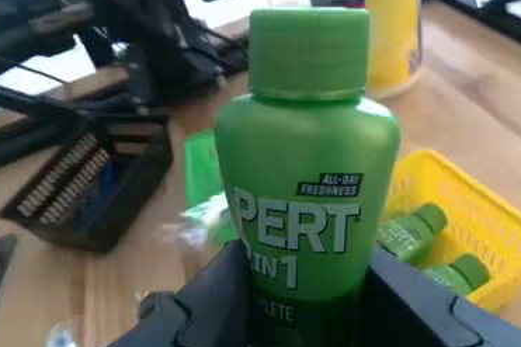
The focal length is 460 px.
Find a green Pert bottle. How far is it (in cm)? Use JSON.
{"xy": [306, 136], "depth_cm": 7.6}
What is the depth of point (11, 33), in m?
0.772
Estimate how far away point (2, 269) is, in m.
0.440
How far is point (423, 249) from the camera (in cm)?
31.2
